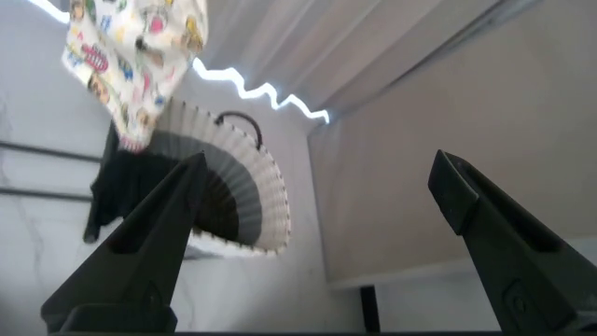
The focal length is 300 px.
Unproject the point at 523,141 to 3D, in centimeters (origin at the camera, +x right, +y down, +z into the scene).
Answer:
(73.2, -7.6, 94.5)

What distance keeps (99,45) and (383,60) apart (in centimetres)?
122.9

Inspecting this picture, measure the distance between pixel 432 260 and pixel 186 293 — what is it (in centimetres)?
87.6

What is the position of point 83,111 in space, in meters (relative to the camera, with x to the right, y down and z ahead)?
(-0.745, -0.190, 1.056)

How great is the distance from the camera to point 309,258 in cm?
139.7

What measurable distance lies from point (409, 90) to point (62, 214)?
1357mm

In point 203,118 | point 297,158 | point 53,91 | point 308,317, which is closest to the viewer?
point 203,118

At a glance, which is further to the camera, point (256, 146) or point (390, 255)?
point (390, 255)

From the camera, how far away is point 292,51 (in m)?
1.41

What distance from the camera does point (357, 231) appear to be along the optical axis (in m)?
1.34

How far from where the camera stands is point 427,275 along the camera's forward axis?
1073 mm

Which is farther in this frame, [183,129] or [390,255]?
[390,255]

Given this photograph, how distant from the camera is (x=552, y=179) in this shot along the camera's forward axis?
870 mm

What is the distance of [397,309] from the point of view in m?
1.29

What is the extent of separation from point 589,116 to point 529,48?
0.972 feet

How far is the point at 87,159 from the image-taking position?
99.9cm

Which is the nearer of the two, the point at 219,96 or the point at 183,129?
the point at 183,129

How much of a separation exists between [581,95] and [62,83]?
166.8 centimetres

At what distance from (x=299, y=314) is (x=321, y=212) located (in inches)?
19.08

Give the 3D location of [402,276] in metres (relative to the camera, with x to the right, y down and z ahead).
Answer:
(0.411, 0.423, 1.136)

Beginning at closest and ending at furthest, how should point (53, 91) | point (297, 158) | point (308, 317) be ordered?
point (53, 91) → point (308, 317) → point (297, 158)

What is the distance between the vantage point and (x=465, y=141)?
3.556 feet

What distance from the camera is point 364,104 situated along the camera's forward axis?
148.6 centimetres
